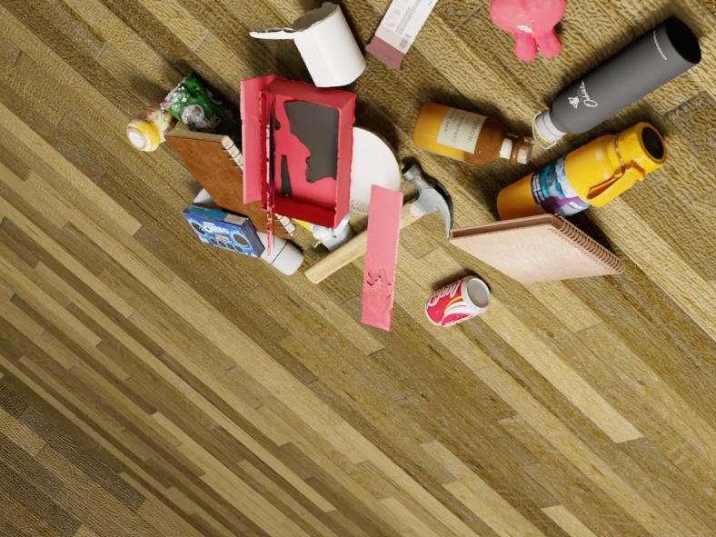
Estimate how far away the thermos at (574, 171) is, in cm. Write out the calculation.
Opposite edges: (503, 220), (661, 134)
True size parallel to the image plane ≈ 23.7 cm
Size in pixels = √((661 - 503)² + (220 - 134)²) = 180 px
Focal length ≈ 830 px
Distance = focal length · true size / size in pixels = 830 · 23.7 / 180 = 109.3 cm
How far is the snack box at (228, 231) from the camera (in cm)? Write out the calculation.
Opposite edges: (186, 220), (261, 240)
True size parallel to the image plane ≈ 13.8 cm
Size in pixels = √((261 - 186)² + (240 - 220)²) = 78 px
Distance = focal length · true size / size in pixels = 830 · 13.8 / 78 = 146.8 cm
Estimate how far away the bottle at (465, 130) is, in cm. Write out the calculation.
Opposite edges: (416, 122), (530, 154)
True size parallel to the image plane ≈ 16.3 cm
Size in pixels = √((530 - 416)² + (154 - 122)²) = 118 px
Distance = focal length · true size / size in pixels = 830 · 16.3 / 118 = 114.7 cm
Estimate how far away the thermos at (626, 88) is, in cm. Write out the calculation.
Opposite edges: (533, 133), (693, 33)
True size parallel to the image plane ≈ 22.9 cm
Size in pixels = √((693 - 533)² + (133 - 33)²) = 189 px
Distance = focal length · true size / size in pixels = 830 · 22.9 / 189 = 100.6 cm
